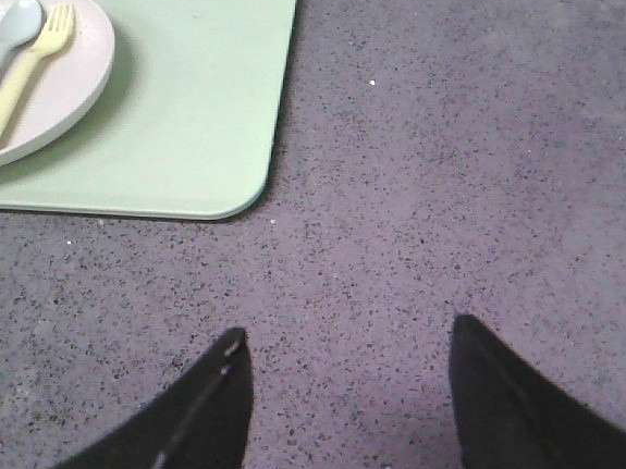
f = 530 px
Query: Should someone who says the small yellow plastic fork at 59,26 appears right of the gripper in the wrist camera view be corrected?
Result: yes
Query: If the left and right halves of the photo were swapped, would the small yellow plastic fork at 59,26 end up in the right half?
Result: yes
